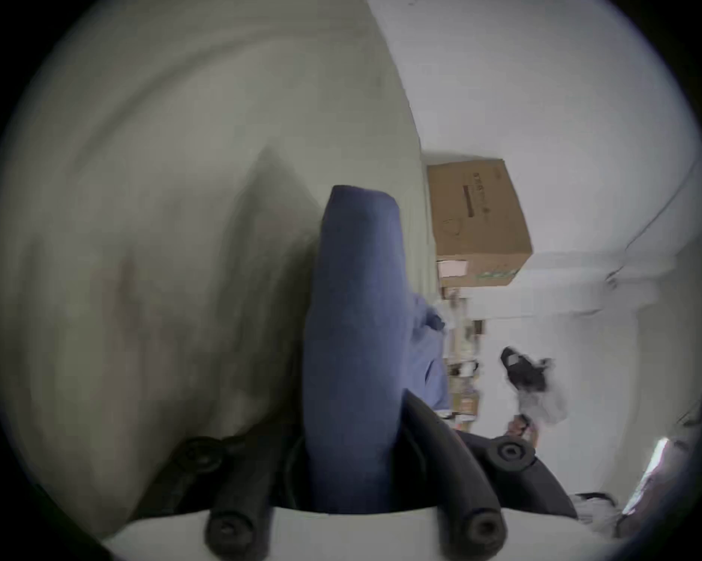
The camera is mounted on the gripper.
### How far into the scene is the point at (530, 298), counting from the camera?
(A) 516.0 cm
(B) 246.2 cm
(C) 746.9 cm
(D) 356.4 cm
B

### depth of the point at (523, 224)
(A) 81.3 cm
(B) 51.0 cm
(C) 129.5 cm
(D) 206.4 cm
A

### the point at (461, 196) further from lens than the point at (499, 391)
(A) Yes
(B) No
B

